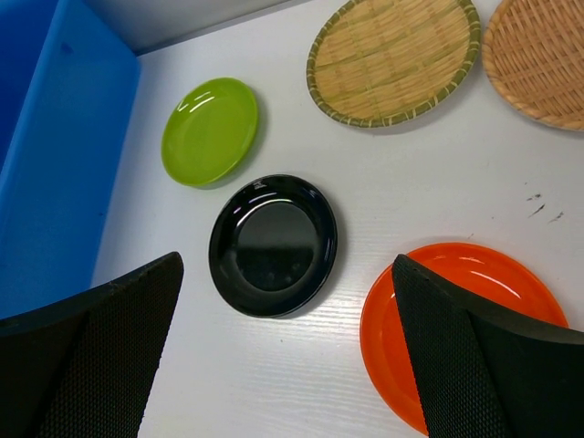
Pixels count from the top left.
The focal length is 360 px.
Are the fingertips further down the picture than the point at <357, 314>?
no

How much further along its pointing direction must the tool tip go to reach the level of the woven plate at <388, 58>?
29.4 cm

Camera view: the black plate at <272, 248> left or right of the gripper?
left

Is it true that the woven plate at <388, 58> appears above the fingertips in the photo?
yes

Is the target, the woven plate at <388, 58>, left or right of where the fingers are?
right

